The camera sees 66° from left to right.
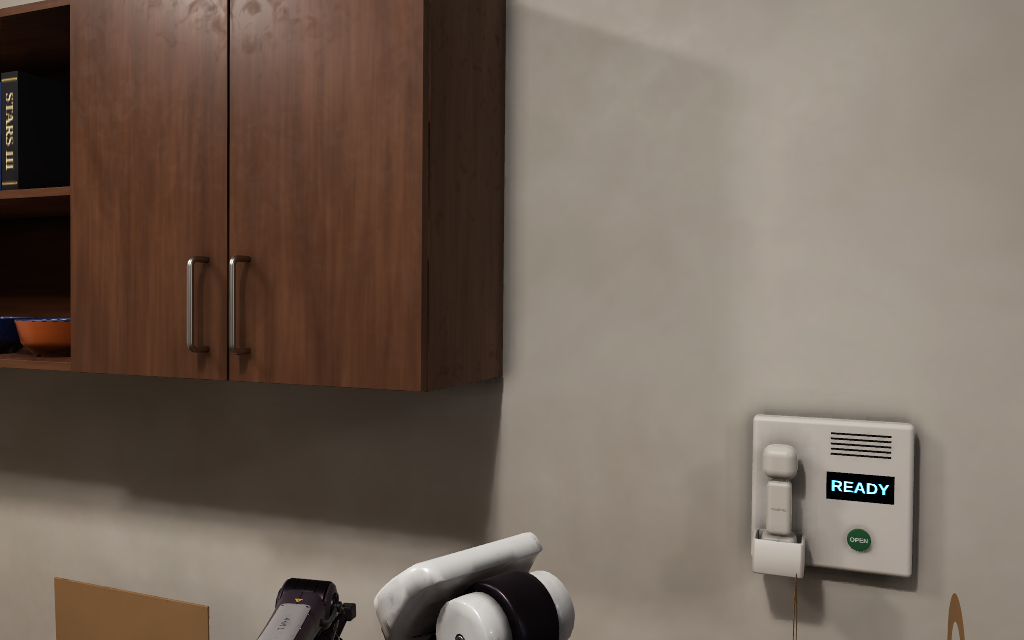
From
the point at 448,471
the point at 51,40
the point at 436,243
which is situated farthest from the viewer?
the point at 51,40

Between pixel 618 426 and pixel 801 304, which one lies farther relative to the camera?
pixel 618 426

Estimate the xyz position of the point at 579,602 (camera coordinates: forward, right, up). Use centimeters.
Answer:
(133.9, 11.4, -47.6)

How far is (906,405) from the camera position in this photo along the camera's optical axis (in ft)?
3.772

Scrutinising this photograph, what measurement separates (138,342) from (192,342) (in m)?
0.153

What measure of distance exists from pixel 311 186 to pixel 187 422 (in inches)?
28.99

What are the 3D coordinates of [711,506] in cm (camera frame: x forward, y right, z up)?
(125.5, 31.5, -29.5)

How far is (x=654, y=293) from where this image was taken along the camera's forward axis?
4.210 feet

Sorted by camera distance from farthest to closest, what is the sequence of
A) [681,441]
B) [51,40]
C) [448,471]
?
1. [51,40]
2. [448,471]
3. [681,441]

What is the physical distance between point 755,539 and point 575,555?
0.323 meters

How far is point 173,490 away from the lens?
1.666 meters

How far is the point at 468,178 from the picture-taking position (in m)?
1.235

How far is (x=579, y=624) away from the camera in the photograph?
4.394 feet

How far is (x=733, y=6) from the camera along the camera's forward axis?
123.0 centimetres

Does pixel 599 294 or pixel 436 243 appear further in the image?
pixel 599 294

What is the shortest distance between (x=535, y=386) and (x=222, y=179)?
0.605 metres

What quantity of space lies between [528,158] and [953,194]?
2.129ft

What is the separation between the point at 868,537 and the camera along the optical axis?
44.85 inches

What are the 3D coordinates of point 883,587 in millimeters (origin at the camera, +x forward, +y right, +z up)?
(1165, 545, -392)

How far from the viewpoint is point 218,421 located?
161.9 centimetres

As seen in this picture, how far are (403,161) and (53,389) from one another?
1178 millimetres

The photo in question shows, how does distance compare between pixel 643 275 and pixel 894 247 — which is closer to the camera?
pixel 894 247

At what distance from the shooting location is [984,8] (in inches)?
43.52
